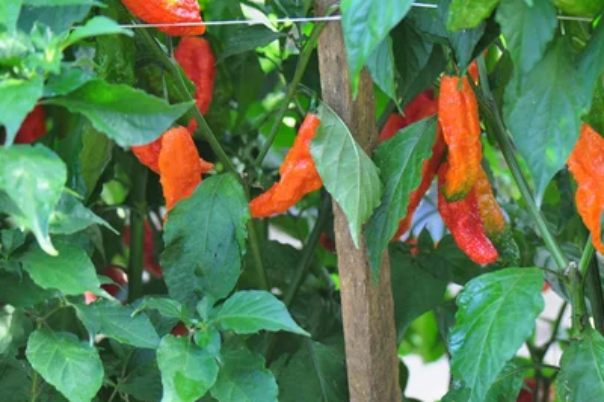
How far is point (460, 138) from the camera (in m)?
1.564
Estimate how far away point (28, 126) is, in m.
1.811
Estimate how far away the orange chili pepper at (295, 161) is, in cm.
160.0
